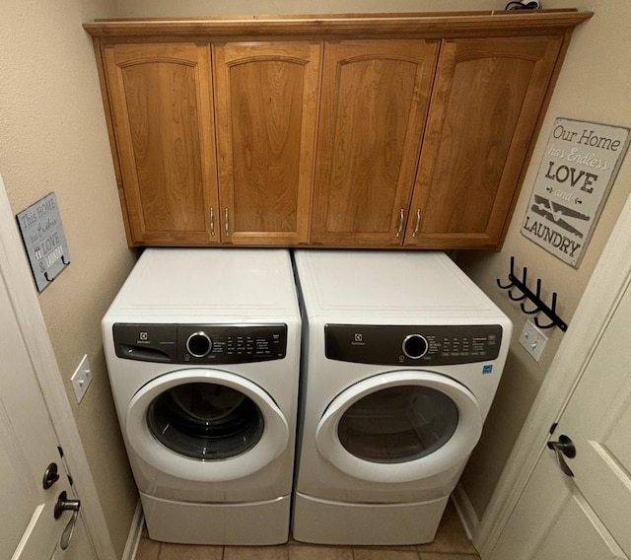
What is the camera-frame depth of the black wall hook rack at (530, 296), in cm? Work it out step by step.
Opposite edges: (508, 270), (567, 329)
True size across the view ≈ 30.3 cm
Apparent size = √((567 − 508)² + (329 − 270)²) = 83 px
Focal length ≈ 380 px
Distance from the camera = focal length × true size / apparent size = 380 × 30.3 / 83 = 138.7 cm
